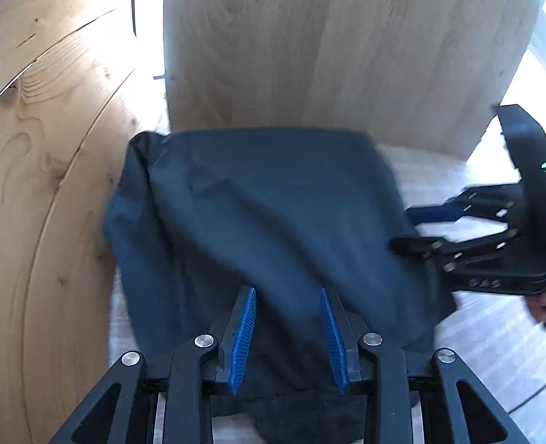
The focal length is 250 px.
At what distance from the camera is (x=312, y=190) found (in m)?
0.192

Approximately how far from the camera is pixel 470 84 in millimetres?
253

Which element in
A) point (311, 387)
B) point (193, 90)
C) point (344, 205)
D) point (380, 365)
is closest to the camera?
point (380, 365)

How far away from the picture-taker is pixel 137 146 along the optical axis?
0.184 metres

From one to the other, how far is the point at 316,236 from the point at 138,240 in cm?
12.7

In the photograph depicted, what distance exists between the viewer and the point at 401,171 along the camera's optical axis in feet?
1.050

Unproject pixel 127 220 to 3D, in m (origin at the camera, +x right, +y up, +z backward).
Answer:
(-0.108, 0.001, -0.162)

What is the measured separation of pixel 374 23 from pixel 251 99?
0.177m

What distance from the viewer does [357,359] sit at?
0.065m

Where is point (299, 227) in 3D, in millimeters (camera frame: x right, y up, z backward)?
(18, -3, -170)

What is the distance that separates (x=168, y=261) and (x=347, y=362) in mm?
143

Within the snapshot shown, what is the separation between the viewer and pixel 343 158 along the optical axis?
215 millimetres

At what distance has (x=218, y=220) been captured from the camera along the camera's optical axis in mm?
168

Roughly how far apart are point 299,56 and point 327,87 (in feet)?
0.184

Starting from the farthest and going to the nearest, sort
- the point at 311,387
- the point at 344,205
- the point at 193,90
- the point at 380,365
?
the point at 193,90
the point at 344,205
the point at 311,387
the point at 380,365

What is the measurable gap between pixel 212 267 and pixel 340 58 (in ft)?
0.867

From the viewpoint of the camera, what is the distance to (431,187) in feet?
1.032

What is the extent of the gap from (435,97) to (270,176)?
0.295 metres

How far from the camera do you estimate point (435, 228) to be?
0.894ft

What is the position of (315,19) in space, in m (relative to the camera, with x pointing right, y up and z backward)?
(0.042, 0.218, -0.201)

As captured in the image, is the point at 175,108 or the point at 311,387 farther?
the point at 175,108

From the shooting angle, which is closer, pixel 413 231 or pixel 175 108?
pixel 413 231

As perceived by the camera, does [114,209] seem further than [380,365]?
Yes
